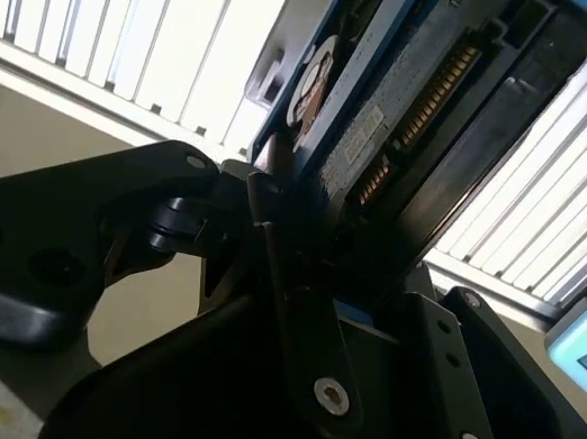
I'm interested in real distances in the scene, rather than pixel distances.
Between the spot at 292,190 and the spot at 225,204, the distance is 2.9 cm.
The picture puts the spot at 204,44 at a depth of 33.9 cm.
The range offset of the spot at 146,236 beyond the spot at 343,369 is 3.0 cm.
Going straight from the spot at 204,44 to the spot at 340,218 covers 27.8 cm.
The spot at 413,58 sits 10.5 cm from the camera.
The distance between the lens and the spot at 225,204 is 11.3 cm.
